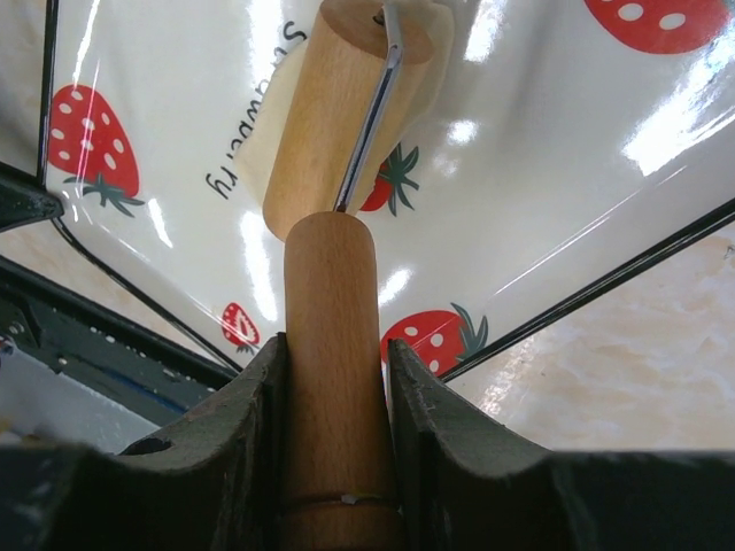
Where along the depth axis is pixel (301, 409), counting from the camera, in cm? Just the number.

11

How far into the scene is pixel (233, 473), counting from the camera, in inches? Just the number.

3

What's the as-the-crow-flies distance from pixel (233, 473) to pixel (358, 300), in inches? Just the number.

3

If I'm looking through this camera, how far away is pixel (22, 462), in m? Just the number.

0.03

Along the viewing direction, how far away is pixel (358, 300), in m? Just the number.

0.13

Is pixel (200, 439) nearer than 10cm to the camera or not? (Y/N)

Y

